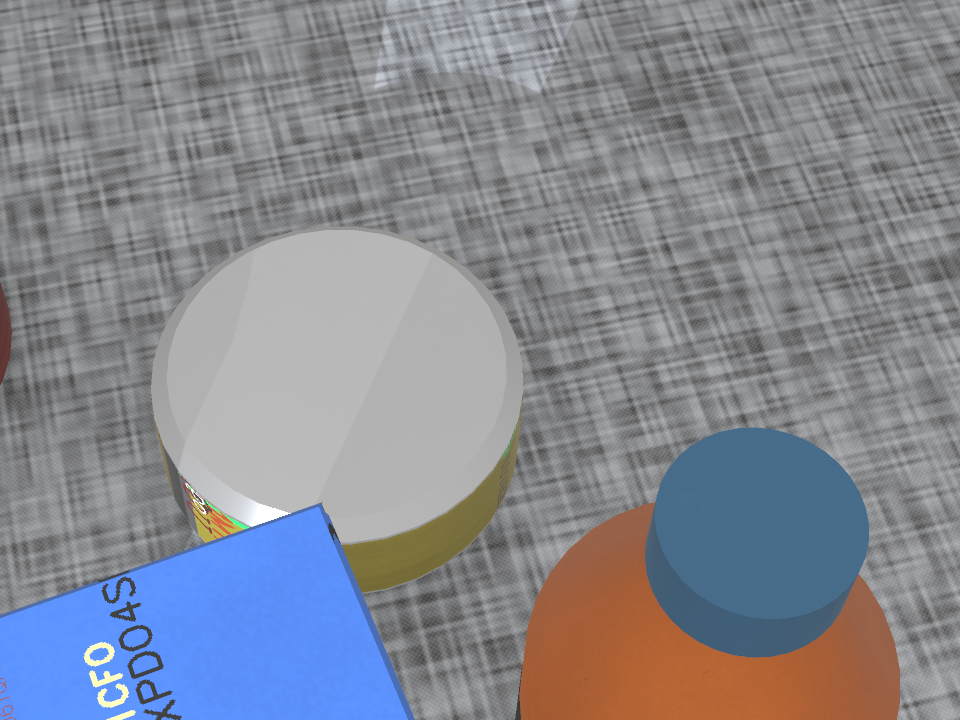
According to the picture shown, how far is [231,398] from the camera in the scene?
42.4cm

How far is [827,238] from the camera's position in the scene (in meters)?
0.496

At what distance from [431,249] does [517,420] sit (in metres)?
0.050

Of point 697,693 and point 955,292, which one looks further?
point 955,292

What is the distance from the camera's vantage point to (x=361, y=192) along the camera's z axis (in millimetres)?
499

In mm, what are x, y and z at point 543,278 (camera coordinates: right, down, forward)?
(16, -21, 486)

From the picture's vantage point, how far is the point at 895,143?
0.514 metres

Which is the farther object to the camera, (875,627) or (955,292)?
(955,292)

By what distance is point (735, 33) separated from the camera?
0.533 meters

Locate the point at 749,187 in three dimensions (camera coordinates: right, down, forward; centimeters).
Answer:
(7.2, -4.6, 50.4)

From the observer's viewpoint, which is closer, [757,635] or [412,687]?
[757,635]

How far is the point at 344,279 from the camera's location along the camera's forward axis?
0.442 m

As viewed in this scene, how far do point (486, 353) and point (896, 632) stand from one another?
0.115 m

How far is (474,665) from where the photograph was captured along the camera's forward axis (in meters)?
0.429

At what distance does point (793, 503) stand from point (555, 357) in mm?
211

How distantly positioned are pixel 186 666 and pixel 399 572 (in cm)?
22.8

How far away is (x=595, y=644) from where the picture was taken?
28.9cm
